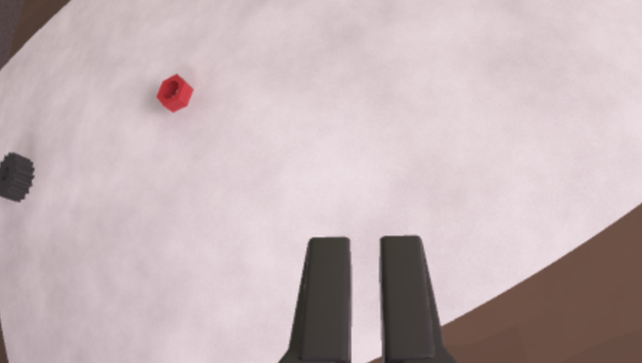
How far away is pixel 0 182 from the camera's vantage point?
276 millimetres

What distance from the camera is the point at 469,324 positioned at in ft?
0.55

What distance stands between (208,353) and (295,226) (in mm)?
80

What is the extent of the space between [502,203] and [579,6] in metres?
0.12

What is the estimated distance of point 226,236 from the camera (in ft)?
0.71

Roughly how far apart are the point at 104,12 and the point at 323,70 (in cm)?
22.7

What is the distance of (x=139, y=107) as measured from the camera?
265 mm

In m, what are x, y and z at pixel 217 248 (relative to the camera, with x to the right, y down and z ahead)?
(-0.054, 0.034, 0.215)

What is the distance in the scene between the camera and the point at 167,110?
0.26 m

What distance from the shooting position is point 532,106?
0.18 metres

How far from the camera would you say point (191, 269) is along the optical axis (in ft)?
0.71

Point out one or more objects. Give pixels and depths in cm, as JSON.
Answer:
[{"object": "gear", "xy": [16, 180], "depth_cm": 27.2}, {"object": "nut", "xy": [171, 88], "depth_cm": 25.3}]

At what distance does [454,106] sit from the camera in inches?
7.73

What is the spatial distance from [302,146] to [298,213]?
3.4 centimetres

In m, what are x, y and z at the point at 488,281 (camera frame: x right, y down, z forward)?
(0.071, 0.043, 0.169)
